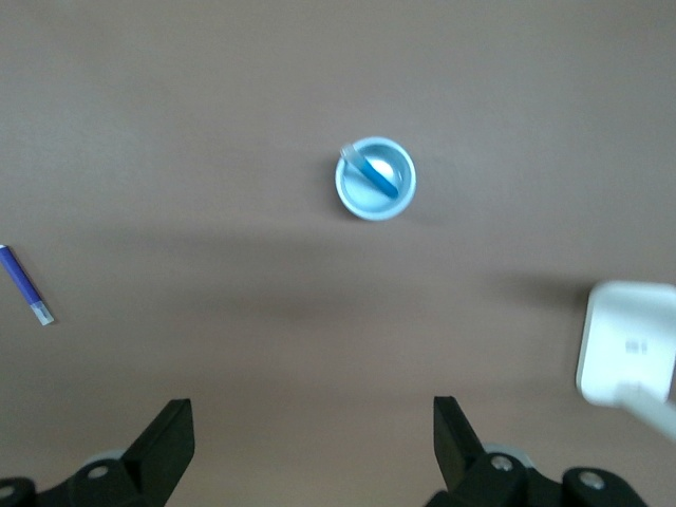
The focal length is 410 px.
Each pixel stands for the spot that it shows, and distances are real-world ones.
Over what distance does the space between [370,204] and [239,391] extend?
0.338m

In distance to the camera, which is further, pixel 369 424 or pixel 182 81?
pixel 369 424

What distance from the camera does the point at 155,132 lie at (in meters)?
0.558

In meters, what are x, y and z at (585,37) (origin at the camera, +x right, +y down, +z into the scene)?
(0.311, -0.276, 0.513)

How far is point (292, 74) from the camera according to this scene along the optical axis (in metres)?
0.538

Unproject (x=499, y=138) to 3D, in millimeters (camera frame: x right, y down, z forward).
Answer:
(209, -154, 537)

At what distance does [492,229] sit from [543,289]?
111 mm

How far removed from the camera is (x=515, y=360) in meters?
0.581

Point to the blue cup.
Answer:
(375, 211)

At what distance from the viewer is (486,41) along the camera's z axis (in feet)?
1.706

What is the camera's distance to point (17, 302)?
0.604 metres

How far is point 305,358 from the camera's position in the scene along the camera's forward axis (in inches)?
23.46

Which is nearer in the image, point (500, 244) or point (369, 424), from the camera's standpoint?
point (500, 244)

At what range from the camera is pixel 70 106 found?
557 mm

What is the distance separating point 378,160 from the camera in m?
0.534

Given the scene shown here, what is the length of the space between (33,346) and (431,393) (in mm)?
603

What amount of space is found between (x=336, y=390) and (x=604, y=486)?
535mm
